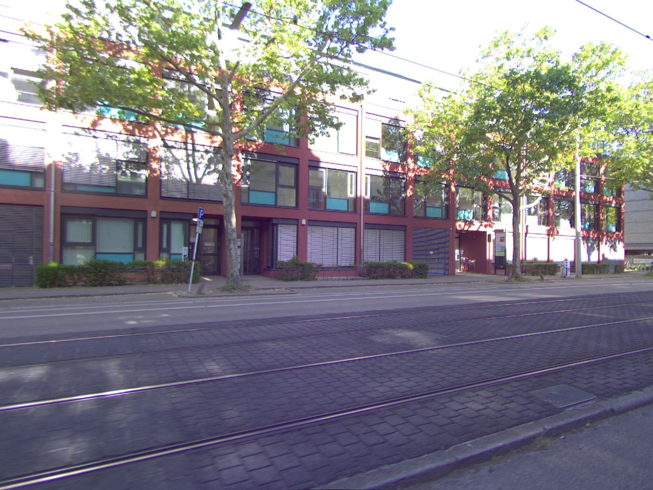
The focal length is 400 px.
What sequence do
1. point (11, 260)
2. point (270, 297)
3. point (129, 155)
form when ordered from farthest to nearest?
point (129, 155)
point (11, 260)
point (270, 297)

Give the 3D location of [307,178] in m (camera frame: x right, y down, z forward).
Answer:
(-1.06, -3.57, 22.45)

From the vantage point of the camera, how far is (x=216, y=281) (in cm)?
1698

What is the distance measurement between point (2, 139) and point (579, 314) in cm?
2045

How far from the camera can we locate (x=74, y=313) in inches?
364

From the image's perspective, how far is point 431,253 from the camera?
26.7 meters

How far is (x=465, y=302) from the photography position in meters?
10.7

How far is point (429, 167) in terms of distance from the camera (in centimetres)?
2221

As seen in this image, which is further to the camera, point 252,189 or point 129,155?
point 252,189

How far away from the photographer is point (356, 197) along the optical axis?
937 inches

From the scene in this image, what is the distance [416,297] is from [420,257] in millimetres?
14175

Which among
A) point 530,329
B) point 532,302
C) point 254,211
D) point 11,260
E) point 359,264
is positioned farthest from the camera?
point 359,264

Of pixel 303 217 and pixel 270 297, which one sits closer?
pixel 270 297

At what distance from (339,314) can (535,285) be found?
13.6 metres

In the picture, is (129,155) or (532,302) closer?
(532,302)

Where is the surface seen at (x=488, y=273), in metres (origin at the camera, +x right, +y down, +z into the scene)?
(10.21, 1.75, 25.00)

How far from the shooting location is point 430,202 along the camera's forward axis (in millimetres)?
28570

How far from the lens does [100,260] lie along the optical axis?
16079 mm

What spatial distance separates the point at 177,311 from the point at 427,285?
12.2m

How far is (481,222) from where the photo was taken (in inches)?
1138

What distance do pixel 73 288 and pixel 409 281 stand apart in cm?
1408

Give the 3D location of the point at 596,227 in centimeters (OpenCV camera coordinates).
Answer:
(2473, -156, 3610)

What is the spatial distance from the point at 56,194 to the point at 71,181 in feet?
2.71
